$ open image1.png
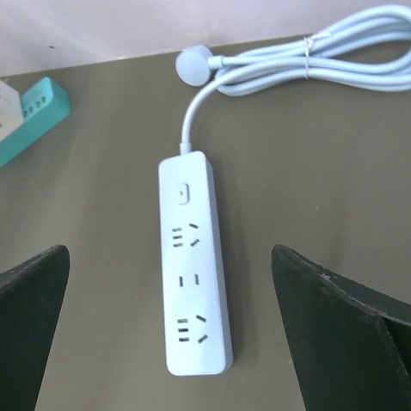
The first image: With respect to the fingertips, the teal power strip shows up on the left side of the frame.
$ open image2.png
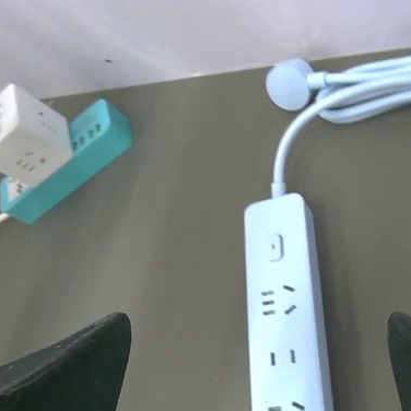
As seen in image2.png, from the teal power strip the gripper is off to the right.
